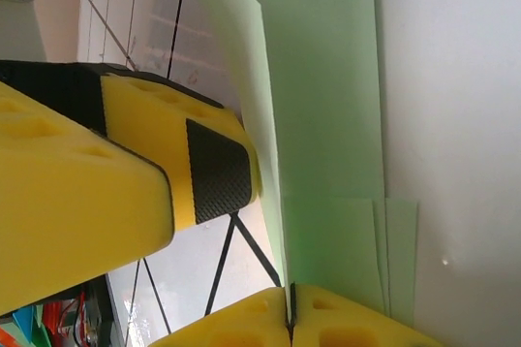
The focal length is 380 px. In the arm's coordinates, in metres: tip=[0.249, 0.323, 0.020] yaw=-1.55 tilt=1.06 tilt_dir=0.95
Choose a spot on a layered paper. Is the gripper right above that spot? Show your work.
Layered paper: pixel (332, 124)
Where the gripper would land: (326, 300)
Offset right in the picture ≈ 0.009 m
Offset up in the picture ≈ 0.045 m
Picture right, in the arm's axes = (cos(yaw), sin(yaw)) = (cos(-1.55), sin(-1.55)) = (0.021, -1.000)
Picture up, in the arm's axes = (-sin(yaw), cos(yaw)) = (1.000, 0.021)
Move = offset right × picture right + offset up × picture up = 0.009 × (0.021, -1.000) + 0.045 × (1.000, 0.021) = (0.045, -0.008) m
Target = tip + move = (0.249, 0.323) + (0.045, -0.008) = (0.294, 0.315) m
Distance to move = √(0.045² + (-0.008)²) = 0.046 m
Lined up (within 0.02 m)? 0.046 ≥ 0.02, so no
